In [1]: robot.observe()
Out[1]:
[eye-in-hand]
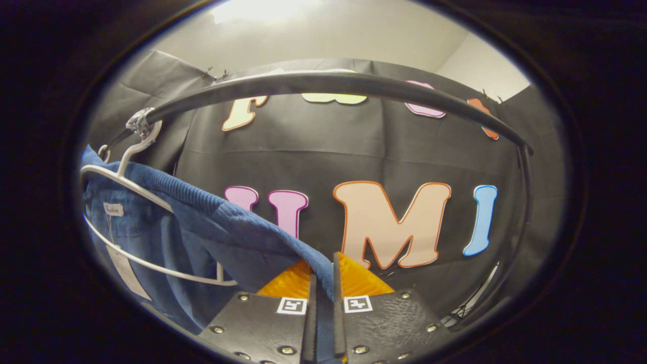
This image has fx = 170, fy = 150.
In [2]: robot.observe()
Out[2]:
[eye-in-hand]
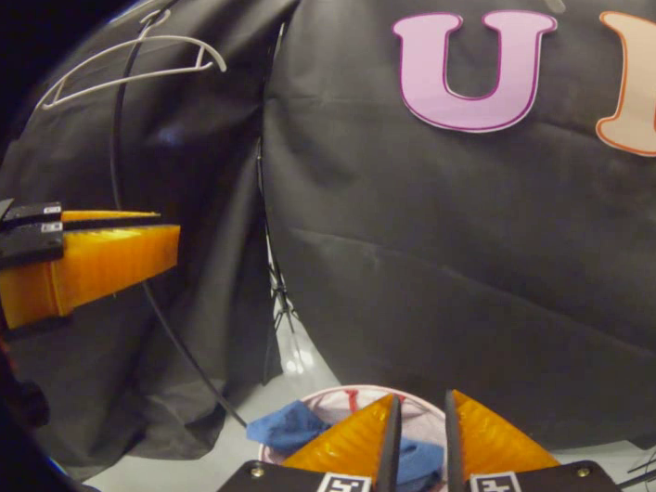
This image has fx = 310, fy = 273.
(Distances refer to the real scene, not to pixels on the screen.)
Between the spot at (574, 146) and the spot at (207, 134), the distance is 672 mm.
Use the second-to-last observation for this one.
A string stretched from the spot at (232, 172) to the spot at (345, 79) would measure 504 mm.
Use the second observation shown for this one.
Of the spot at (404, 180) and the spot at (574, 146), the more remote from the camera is the spot at (404, 180).
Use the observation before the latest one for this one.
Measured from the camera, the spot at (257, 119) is 500 mm away.
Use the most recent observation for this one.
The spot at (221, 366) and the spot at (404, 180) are 769 mm apart.
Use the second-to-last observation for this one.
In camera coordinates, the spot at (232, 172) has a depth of 465 mm.
